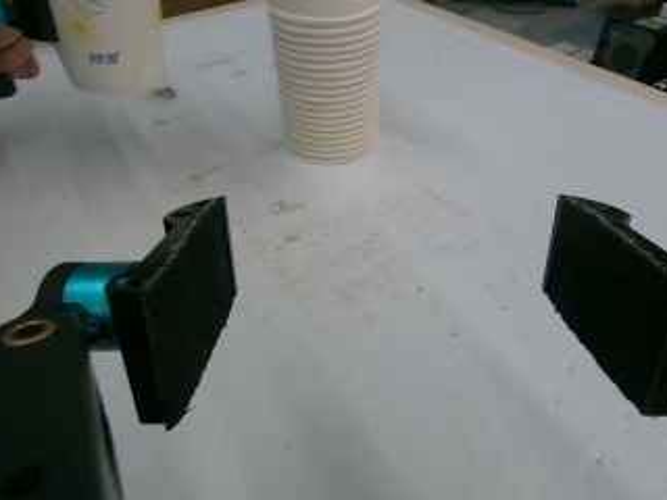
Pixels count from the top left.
**Question:** Range to pixel (111, 88)? Round it.
**Answer:** 25 centimetres.

**Question:** What's the distance to pixel (528, 476) from the camera position? Round it.
**Answer:** 17 centimetres.

**Question:** How far is pixel (149, 442) from where the picture was taken? Round it.
**Answer:** 19 centimetres.

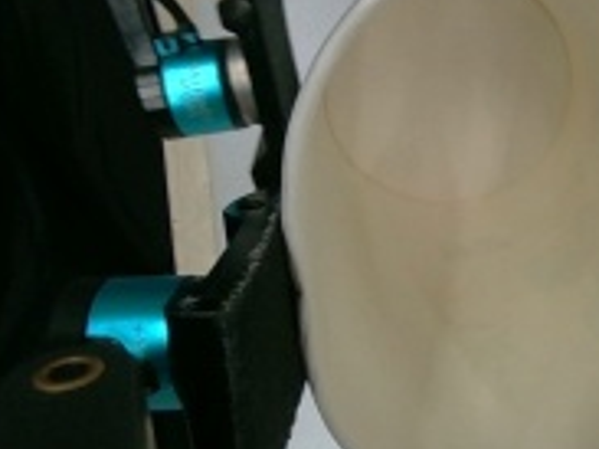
**Question:** Range to pixel (263, 332)? Round it.
**Answer:** 9 centimetres.

**Question:** What's the distance to pixel (234, 434) from the camera position? Round it.
**Answer:** 8 centimetres.

**Question:** How far is pixel (270, 345) from where the picture was taken? Round it.
**Answer:** 9 centimetres.

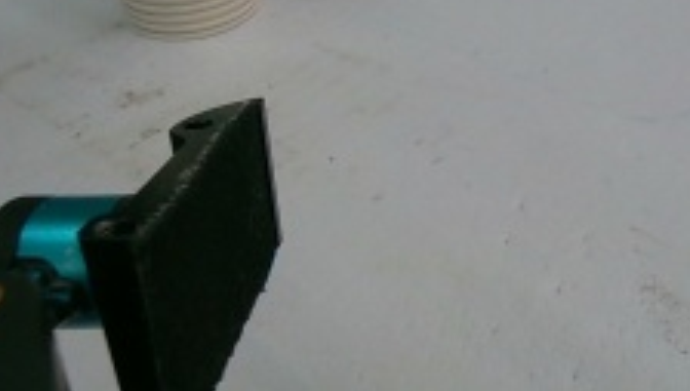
**Question:** Range to pixel (318, 66)? Round it.
**Answer:** 34 centimetres.

**Question:** What's the distance to pixel (549, 386) from the camera position? Round it.
**Answer:** 19 centimetres.

**Question:** How far is pixel (460, 343) from where the picture was taken? Round it.
**Answer:** 21 centimetres.

